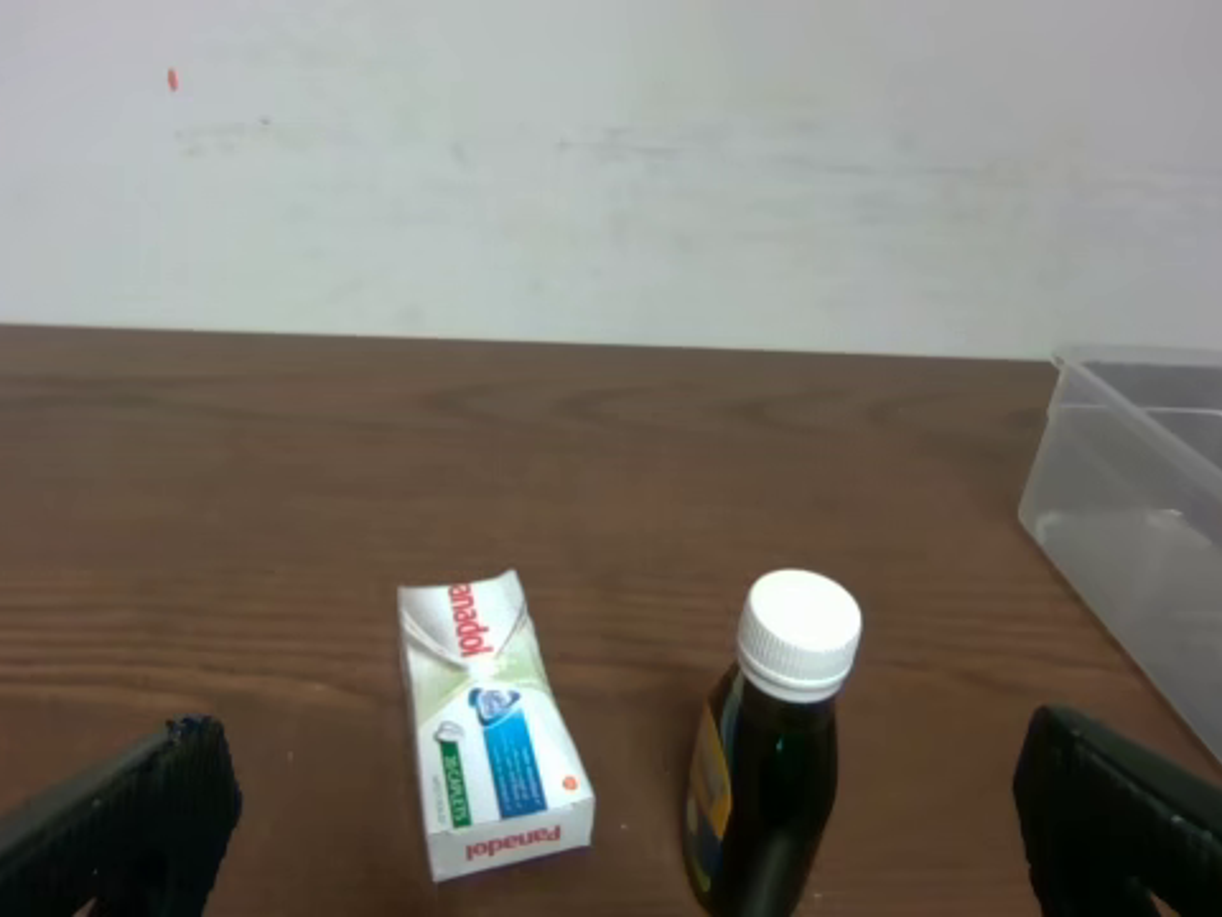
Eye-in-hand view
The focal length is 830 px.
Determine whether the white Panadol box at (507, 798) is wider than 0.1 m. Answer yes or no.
No.
